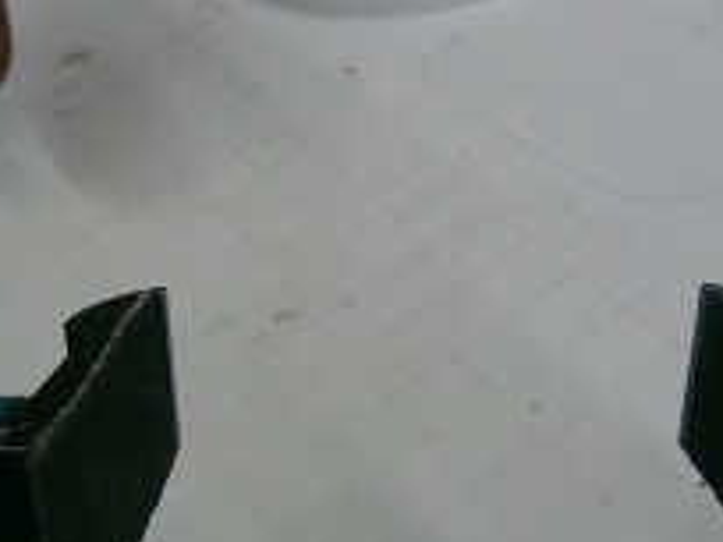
1. For this image, determine the depth of the spot at column 614, row 19.
(A) 337 millimeters
(B) 174 millimeters
A
2. Between the spot at column 473, row 97 and the spot at column 614, row 19, what's the distance?
(A) 44 millimeters
(B) 78 millimeters
(C) 140 millimeters
B
3. Guess how far the spot at column 490, row 90 is from the lens.
(A) 316 millimeters
(B) 224 millimeters
A
4. How far is the spot at column 19, row 278 from where the picture was taken?
(A) 282 millimeters
(B) 136 millimeters
(C) 195 millimeters
(D) 406 millimeters
A
5. Which sits in front relative to the camera, the spot at column 161, row 409 or the spot at column 26, row 288?
(A) the spot at column 26, row 288
(B) the spot at column 161, row 409
B
6. Tell me which of the spot at column 147, row 331 and the spot at column 473, row 97 is more distant from the lens.
(A) the spot at column 147, row 331
(B) the spot at column 473, row 97
B
